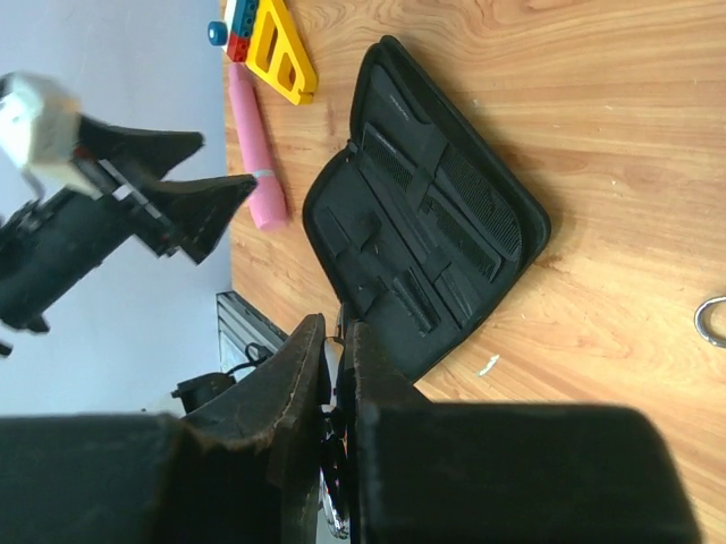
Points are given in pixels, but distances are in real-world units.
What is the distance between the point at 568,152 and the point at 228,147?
1.914ft

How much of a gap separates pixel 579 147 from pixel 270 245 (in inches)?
18.37

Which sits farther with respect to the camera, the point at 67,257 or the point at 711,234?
the point at 67,257

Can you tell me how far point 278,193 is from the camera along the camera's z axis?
595mm

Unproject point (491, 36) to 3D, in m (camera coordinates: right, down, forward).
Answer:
(0.085, -0.155, 0.320)

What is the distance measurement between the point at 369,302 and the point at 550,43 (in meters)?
0.252

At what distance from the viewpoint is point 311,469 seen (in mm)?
96

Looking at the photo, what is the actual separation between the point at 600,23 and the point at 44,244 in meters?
0.372

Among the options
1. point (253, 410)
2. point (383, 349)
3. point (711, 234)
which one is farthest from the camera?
point (383, 349)

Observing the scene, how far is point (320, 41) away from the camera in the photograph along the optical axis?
19.31 inches

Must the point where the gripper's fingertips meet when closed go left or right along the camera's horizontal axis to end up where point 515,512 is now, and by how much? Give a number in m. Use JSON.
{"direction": "right", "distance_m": 0.017}

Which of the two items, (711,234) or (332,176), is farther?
(332,176)

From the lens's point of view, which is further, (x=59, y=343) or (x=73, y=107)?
(x=59, y=343)

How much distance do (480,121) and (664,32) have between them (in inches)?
4.80

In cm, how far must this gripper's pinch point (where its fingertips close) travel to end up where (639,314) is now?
19.8

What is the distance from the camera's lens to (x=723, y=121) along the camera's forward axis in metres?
0.222

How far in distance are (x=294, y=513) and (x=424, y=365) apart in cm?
33.3

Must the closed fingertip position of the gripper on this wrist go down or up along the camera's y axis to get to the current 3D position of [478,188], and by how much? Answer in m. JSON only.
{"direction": "up", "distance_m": 0.073}

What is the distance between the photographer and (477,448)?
1.27 inches

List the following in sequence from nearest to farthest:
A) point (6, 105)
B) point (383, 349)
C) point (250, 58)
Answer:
point (6, 105) → point (383, 349) → point (250, 58)

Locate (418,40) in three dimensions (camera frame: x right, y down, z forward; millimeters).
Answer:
(43, -180, 376)

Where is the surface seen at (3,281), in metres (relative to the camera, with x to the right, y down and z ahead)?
(-0.243, 0.007, 0.323)

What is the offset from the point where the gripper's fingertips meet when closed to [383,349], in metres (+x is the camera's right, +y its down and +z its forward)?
(0.027, 0.052, 0.288)

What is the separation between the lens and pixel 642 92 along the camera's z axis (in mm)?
249

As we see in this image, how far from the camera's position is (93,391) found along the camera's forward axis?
0.831 meters

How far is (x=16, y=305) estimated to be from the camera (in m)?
0.330

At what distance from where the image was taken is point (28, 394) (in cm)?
77.3
